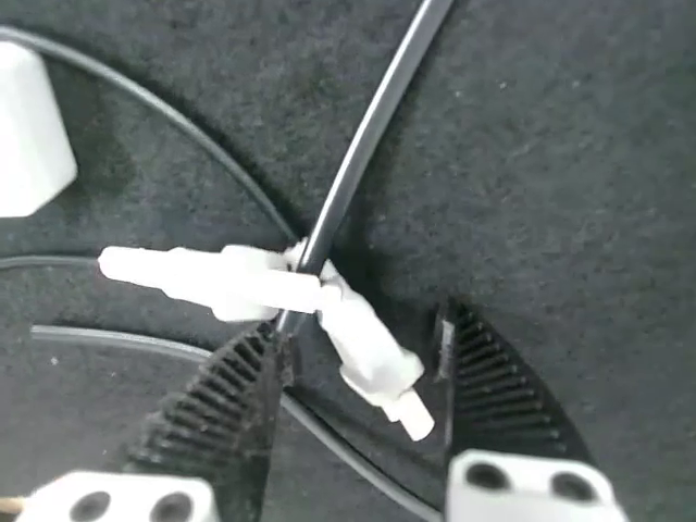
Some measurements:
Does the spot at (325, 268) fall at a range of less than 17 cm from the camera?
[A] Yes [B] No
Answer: A
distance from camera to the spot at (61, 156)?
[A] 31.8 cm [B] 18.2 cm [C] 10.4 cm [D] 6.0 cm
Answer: C
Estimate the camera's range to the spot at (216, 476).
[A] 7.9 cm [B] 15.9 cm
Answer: A
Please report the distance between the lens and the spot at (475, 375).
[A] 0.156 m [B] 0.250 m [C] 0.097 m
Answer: C
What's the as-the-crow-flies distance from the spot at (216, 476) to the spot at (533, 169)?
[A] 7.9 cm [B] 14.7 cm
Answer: A
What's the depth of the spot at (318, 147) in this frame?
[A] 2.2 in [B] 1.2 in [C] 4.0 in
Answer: C
